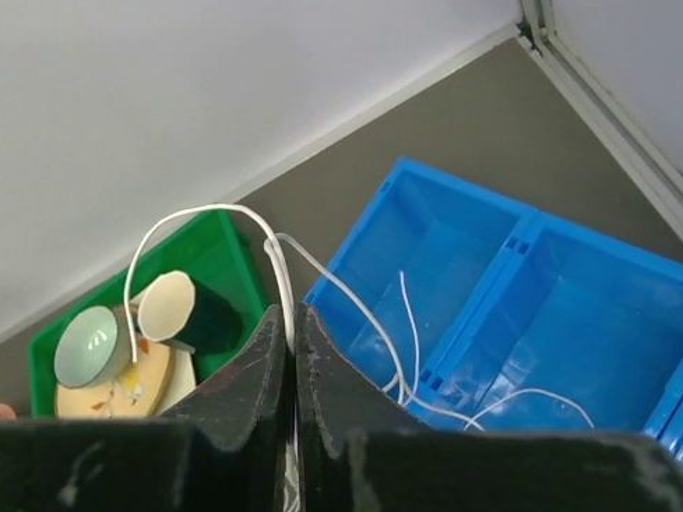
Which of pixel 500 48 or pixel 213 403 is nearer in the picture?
pixel 213 403

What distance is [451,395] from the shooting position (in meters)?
0.48

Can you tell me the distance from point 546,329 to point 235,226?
397mm

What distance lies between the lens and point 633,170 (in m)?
0.58

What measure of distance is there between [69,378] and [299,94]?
476 millimetres

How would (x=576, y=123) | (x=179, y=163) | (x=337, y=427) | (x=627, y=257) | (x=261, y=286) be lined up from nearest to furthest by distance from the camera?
(x=337, y=427), (x=627, y=257), (x=576, y=123), (x=261, y=286), (x=179, y=163)

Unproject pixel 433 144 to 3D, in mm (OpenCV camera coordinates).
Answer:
(115, -140, 691)

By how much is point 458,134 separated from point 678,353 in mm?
336

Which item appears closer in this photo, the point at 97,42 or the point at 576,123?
the point at 97,42

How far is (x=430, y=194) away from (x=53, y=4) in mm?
434

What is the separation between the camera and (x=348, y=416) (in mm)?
78

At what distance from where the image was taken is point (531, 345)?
1.782ft

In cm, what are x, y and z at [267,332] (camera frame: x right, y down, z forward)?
(-1.6, 1.7, 11.8)

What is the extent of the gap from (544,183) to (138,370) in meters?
0.55

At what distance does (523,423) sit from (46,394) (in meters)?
0.62

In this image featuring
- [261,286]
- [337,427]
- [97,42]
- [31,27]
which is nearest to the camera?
[337,427]

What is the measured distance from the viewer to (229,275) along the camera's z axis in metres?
0.74

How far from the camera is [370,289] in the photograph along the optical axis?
0.61 meters

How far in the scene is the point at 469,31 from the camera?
2.343 feet

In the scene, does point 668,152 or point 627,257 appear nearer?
point 627,257

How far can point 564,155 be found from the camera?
611 mm

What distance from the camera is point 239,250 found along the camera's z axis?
2.211 feet

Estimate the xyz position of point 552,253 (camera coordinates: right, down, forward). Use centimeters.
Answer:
(19.0, -0.3, 50.8)
